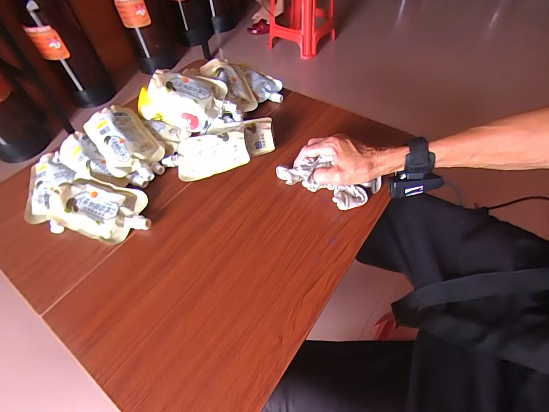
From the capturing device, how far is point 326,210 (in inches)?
17.61

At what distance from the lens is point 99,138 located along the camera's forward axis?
49.1 centimetres

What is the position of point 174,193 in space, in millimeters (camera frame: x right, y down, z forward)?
(-165, -20, 479)

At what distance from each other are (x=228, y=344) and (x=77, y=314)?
0.197 metres

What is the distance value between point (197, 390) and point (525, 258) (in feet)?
1.404

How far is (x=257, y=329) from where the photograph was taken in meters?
0.346

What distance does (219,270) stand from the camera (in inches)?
15.48

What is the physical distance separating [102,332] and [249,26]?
7.853 ft

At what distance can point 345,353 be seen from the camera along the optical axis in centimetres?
39.6

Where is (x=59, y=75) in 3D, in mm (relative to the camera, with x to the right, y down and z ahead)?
(-1087, -662, 1474)

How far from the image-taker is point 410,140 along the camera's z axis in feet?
1.325

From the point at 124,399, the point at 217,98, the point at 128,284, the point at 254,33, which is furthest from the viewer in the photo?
the point at 254,33

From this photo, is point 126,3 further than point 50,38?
Yes

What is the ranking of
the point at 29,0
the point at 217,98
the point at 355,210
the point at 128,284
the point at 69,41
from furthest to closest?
the point at 69,41 > the point at 29,0 > the point at 217,98 > the point at 355,210 > the point at 128,284

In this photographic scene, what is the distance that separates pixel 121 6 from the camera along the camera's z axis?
1528 millimetres

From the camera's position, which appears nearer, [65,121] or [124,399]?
[124,399]

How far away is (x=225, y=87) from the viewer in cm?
56.4

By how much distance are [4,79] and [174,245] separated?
55.59 inches

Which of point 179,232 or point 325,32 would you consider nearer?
point 179,232

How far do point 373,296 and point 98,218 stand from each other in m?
0.736

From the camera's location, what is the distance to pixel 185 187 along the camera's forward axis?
482 mm

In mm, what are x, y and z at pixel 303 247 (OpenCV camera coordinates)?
(41, 58, 409)

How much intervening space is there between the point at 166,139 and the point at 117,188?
13.1cm
